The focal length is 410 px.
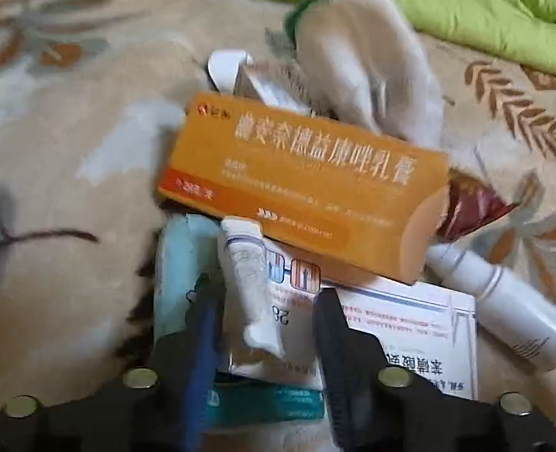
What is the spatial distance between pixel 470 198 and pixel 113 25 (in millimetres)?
257

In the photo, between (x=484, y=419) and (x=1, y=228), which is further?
(x=1, y=228)

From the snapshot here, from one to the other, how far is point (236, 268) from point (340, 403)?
0.052 metres

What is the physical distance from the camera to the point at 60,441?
6.4 centimetres

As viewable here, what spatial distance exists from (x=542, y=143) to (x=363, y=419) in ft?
1.113

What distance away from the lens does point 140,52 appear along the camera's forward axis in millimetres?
195

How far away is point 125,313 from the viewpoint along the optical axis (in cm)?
13.3

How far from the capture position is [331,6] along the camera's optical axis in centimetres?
13.8

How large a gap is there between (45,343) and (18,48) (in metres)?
0.202

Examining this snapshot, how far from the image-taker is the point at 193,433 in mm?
72

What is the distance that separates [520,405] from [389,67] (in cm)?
13.9

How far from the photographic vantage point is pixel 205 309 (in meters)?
0.107

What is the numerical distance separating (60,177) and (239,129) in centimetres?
7.6

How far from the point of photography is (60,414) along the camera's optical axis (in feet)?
0.224

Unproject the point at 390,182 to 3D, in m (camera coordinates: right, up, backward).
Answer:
(0.037, 0.014, -0.128)

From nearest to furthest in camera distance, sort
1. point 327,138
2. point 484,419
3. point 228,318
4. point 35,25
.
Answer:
point 484,419 → point 228,318 → point 327,138 → point 35,25

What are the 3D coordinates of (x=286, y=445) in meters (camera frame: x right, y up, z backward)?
(0.003, -0.076, -0.126)

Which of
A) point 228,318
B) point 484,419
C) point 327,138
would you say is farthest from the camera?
point 327,138

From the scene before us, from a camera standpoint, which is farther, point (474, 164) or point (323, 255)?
point (474, 164)

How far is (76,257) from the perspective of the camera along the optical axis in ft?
0.441

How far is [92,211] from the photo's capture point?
0.473 ft

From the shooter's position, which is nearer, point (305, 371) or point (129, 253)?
point (305, 371)

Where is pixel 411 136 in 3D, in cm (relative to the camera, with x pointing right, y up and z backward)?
(5.9, 3.8, -16.7)
